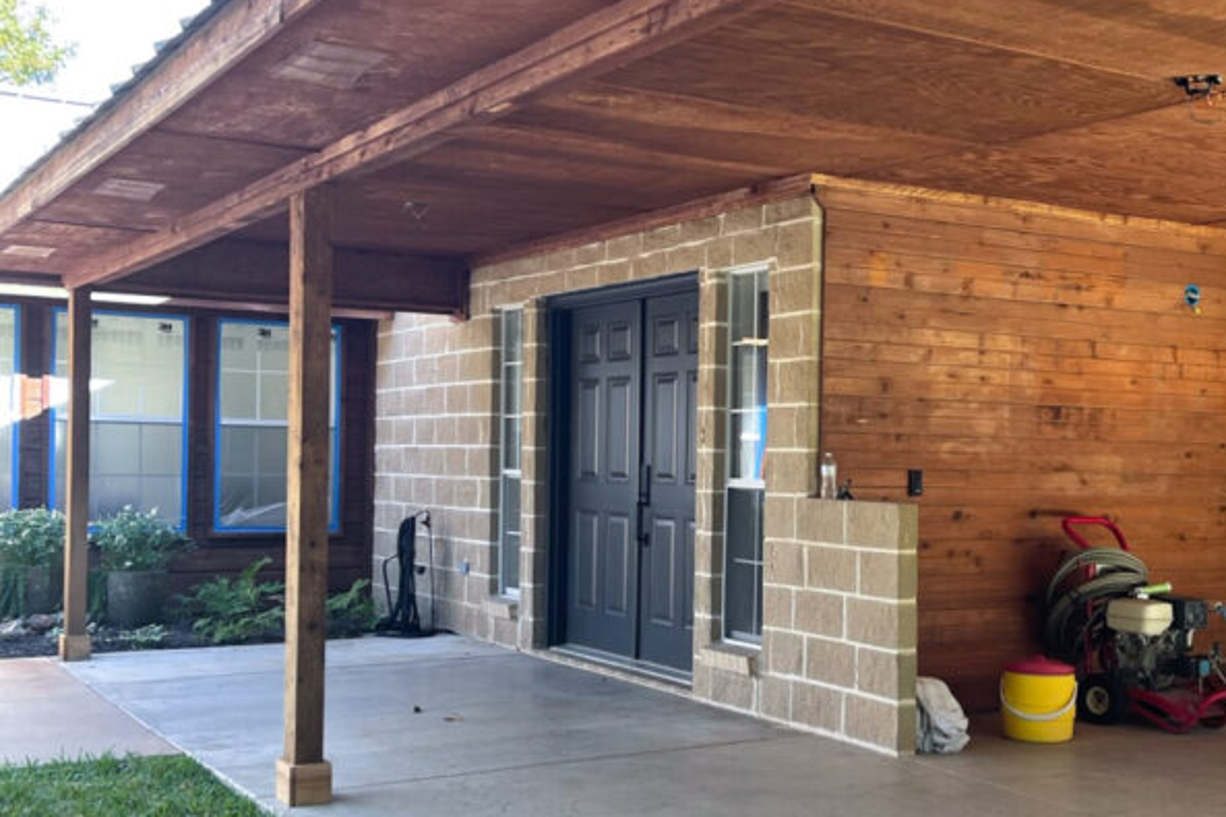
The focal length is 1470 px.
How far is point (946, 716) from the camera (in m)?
6.570
